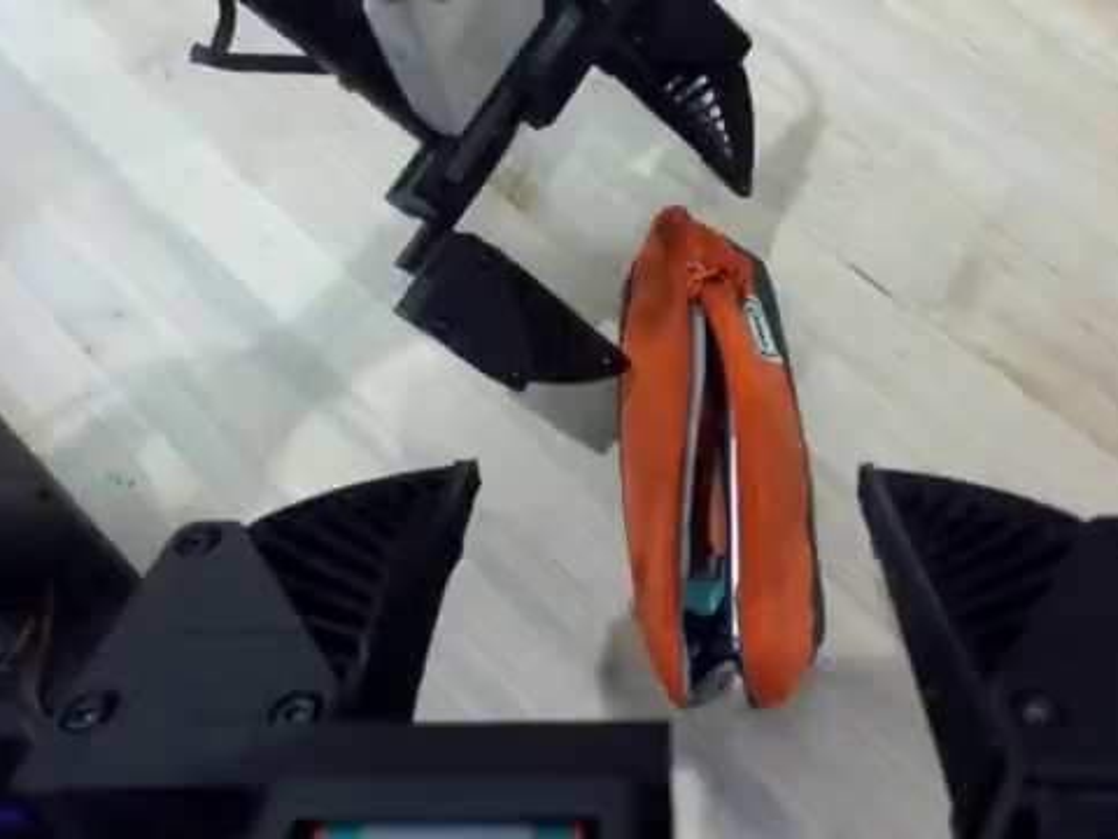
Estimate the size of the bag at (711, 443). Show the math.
Actual size: about 20.5 cm
Edges: (689, 218), (735, 675)
Size in the image = sqrt((735 - 689)^2 + (675 - 218)^2) = 459 px
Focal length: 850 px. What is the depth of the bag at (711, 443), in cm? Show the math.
Distance from the camera = focal length * actual size / size in the image = 850 * 20.5 / 459 = 38.0 cm
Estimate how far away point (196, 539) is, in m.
0.14
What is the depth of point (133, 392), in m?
0.49
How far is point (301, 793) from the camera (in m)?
0.10
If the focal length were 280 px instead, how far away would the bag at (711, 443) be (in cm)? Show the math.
Distance from the camera = focal length * actual size / size in the image = 280 * 20.5 / 459 = 12.5 cm
